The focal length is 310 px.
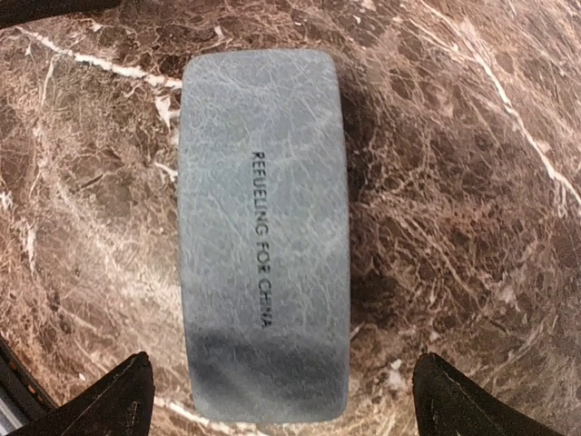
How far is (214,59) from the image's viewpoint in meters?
0.118

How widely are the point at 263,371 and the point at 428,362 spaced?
0.202 feet

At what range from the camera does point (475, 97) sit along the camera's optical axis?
0.149 metres

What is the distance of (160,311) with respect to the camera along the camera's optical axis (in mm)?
149

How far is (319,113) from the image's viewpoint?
116mm

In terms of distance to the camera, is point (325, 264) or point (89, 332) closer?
point (325, 264)

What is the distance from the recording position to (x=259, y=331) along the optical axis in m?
0.112

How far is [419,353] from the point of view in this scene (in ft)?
0.469

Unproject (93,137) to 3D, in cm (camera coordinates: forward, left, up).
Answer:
(15.6, 11.1, 4.8)

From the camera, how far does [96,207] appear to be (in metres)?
0.154

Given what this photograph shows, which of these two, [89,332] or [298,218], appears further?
[89,332]

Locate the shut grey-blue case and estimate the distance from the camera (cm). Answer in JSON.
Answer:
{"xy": [264, 228], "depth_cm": 11.4}

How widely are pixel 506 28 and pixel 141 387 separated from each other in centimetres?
28.4

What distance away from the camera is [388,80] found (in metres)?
0.151

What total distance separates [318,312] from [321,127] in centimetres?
7.0

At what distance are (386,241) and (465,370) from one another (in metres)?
0.092

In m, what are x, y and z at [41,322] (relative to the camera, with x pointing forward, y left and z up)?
(0.152, 0.155, -0.067)
